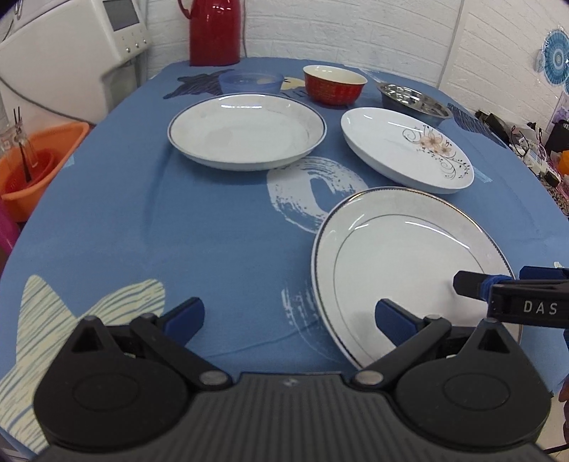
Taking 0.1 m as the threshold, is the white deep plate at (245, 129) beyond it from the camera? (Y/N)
Y
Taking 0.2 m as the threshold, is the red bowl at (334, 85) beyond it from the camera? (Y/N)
Y
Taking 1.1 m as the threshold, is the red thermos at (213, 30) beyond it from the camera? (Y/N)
N
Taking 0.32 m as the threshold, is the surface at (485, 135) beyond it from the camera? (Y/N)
Y
